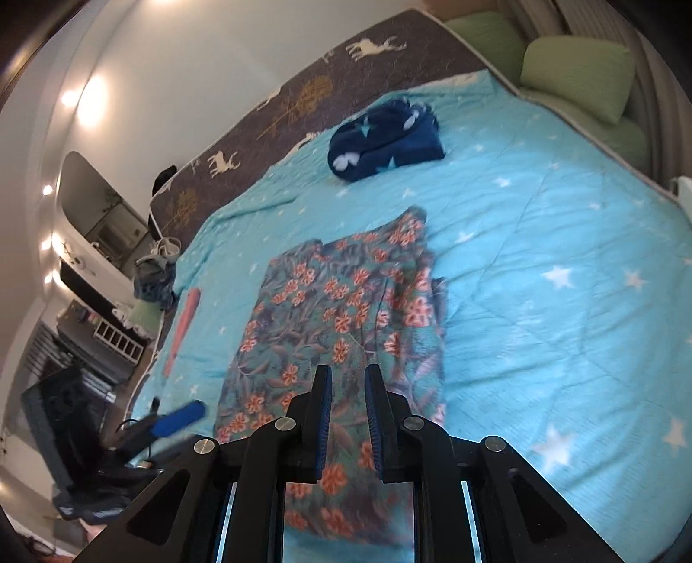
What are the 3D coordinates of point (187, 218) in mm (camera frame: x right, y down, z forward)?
(-957, -515, 1327)

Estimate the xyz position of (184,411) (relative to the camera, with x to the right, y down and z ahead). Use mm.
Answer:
(-150, 98, 197)

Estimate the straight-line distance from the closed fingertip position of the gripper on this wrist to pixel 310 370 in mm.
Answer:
90

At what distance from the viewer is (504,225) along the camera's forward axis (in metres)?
0.232

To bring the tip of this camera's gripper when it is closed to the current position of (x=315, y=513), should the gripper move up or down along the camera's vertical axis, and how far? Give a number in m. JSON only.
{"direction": "down", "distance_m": 0.107}

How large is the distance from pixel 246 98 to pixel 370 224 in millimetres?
1367

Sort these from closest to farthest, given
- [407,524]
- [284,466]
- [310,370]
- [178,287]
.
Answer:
[284,466]
[407,524]
[310,370]
[178,287]

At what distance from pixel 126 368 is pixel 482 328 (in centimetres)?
497.7

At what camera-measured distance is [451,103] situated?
618mm

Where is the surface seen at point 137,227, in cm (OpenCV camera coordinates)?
(-309.0, -114.1, 290.1)

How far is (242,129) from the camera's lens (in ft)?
3.642

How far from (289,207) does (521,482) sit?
0.640m

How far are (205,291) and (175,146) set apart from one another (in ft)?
4.430

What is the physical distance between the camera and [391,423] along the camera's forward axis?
8.1cm

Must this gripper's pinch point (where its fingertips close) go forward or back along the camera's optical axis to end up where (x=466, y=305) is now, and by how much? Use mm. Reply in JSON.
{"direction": "forward", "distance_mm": 63}

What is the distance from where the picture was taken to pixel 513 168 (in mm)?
304

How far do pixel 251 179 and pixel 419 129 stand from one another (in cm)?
94.6

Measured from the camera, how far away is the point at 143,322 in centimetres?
125.7

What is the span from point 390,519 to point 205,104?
1782 mm

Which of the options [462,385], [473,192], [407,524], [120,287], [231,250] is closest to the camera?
[407,524]

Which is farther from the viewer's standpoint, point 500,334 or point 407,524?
point 500,334

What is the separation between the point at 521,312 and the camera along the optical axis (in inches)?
6.59

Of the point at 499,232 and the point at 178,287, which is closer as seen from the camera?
the point at 499,232

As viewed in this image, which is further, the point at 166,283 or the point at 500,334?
the point at 166,283

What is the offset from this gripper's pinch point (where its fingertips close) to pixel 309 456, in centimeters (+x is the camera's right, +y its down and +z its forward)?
(-1.2, 0.8, -6.0)

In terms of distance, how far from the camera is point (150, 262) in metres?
1.222

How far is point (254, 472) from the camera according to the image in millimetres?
56
